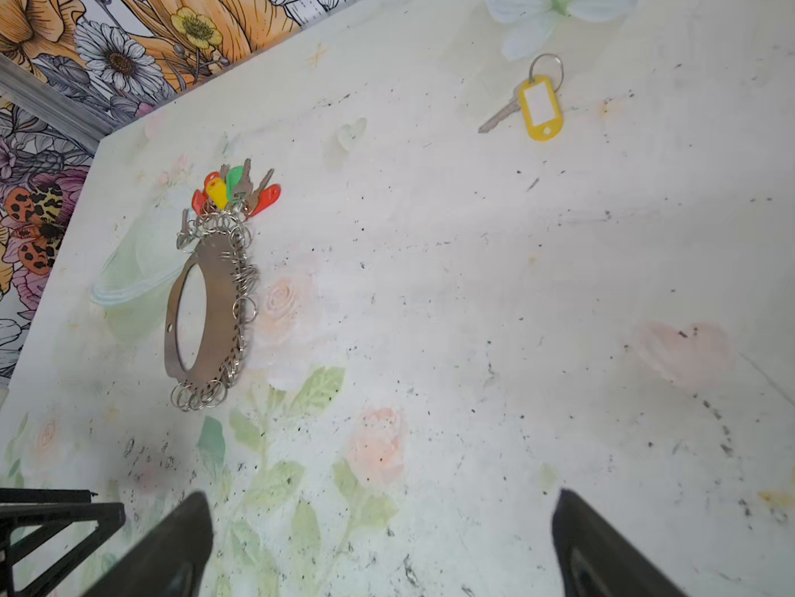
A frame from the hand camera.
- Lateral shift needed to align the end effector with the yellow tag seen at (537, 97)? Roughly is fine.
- right: 5 inches
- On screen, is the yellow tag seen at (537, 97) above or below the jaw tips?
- above
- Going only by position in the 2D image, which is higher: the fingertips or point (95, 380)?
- point (95, 380)
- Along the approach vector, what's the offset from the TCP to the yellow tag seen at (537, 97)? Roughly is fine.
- around 9 inches
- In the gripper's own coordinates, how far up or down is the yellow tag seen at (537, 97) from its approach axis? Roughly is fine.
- up: 3 inches
